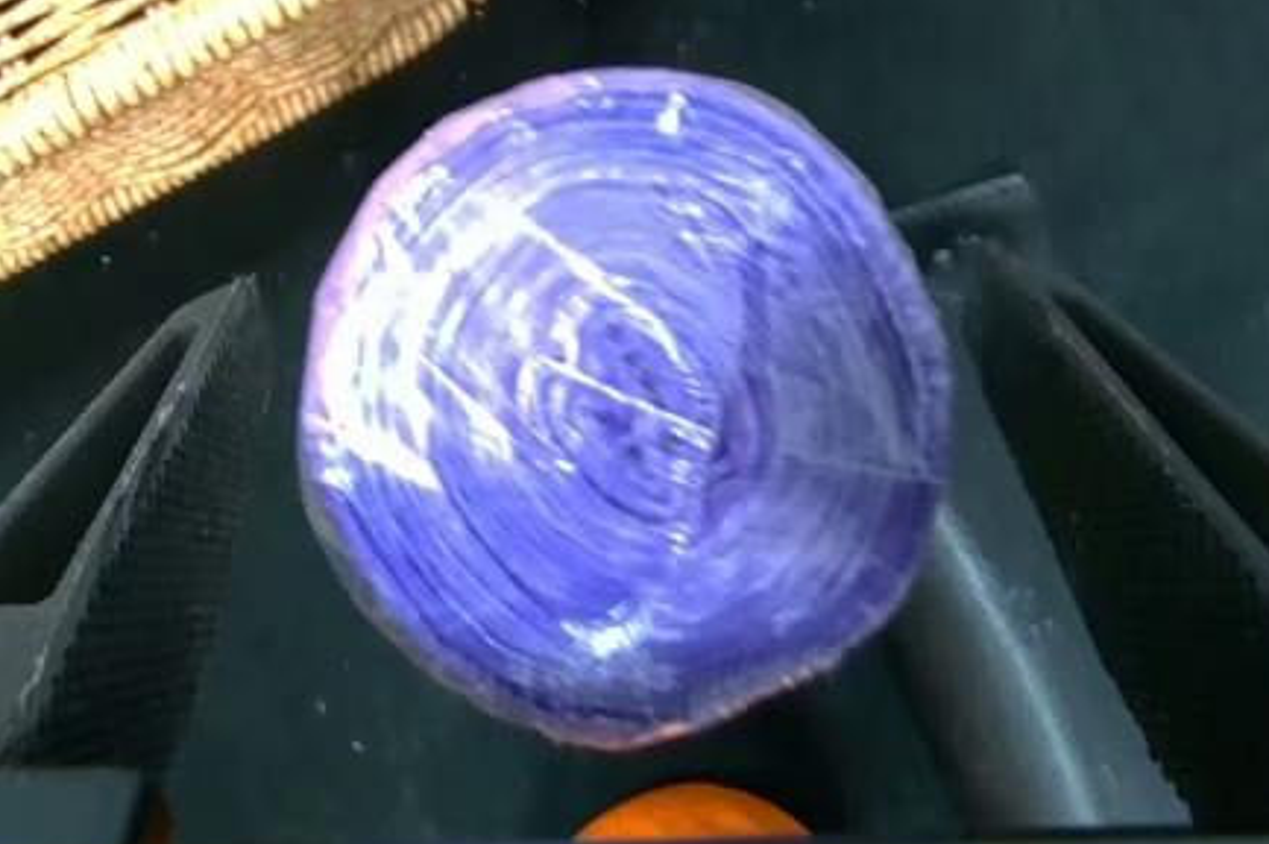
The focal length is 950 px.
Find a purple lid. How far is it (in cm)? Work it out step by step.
Location: (619, 402)
Edges: (469, 107), (765, 699)
Apparent size = sqrt((765 - 469)^2 + (699 - 107)^2) = 662 px
Actual size: about 6.2 cm
Depth = focal length * actual size / apparent size = 950 * 6.2 / 662 = 8.9 cm
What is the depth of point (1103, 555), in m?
0.089
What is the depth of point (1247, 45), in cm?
19.8
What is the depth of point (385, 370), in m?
0.088
